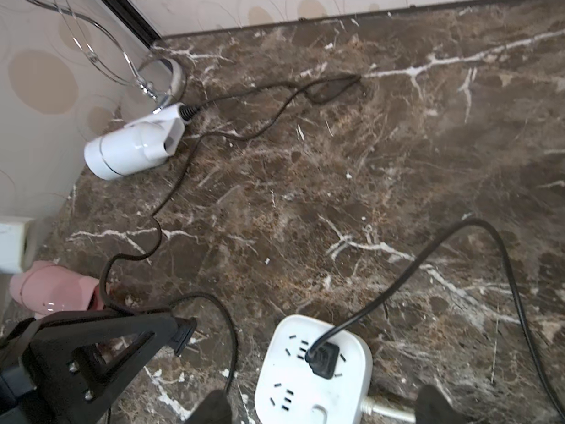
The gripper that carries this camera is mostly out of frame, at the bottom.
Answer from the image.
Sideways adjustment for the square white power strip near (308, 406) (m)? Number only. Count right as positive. -0.012
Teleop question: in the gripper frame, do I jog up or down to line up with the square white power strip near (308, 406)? down
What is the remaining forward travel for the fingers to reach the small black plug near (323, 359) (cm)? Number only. 13.2
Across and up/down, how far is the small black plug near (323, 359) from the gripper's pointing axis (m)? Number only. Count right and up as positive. [0.001, -0.127]
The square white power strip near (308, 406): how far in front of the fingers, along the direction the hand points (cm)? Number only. 11.3
